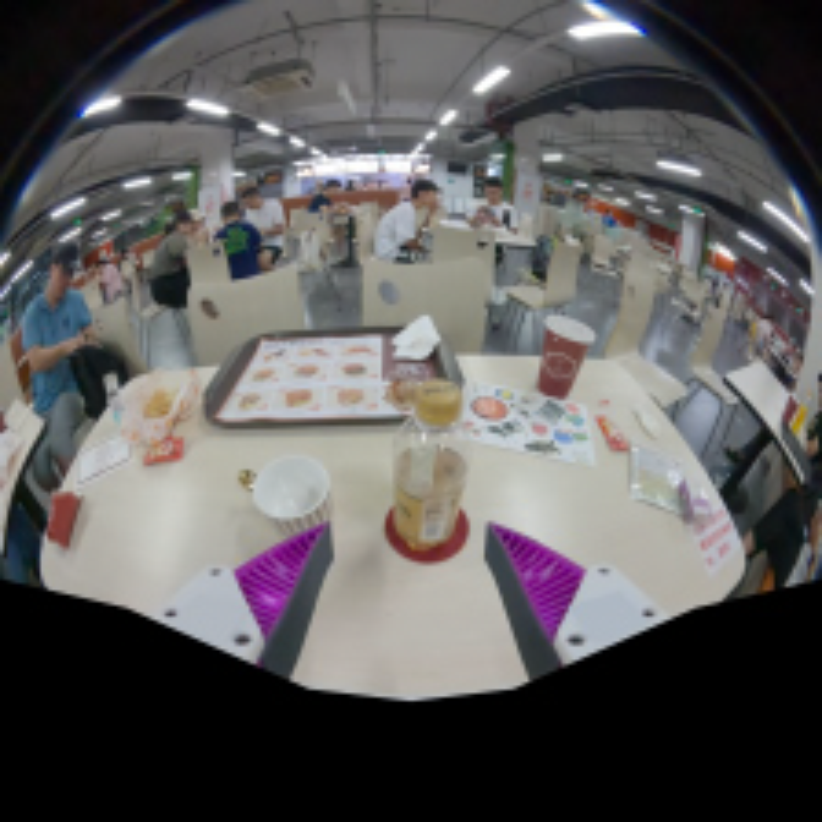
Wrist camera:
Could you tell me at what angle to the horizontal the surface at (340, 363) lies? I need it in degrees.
1
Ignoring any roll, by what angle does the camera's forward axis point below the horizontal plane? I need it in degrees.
40
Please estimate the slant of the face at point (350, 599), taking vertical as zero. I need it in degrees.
90
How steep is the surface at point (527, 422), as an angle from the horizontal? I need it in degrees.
1
